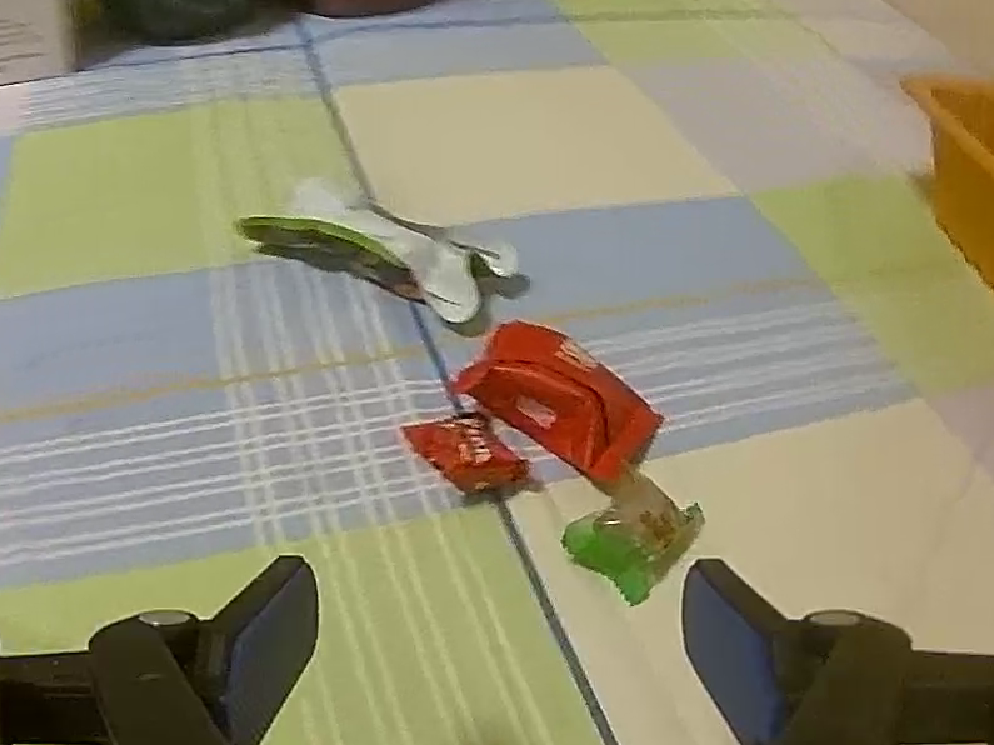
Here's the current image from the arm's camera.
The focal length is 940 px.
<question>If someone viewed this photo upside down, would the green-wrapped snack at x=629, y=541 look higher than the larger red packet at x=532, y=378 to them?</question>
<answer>yes</answer>
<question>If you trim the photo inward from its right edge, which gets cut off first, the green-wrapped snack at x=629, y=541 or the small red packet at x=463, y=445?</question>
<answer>the green-wrapped snack</answer>
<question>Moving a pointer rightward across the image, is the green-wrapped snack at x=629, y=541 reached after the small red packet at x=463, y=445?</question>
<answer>yes</answer>
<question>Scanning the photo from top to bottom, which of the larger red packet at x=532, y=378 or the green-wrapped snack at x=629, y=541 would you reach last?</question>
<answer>the green-wrapped snack</answer>
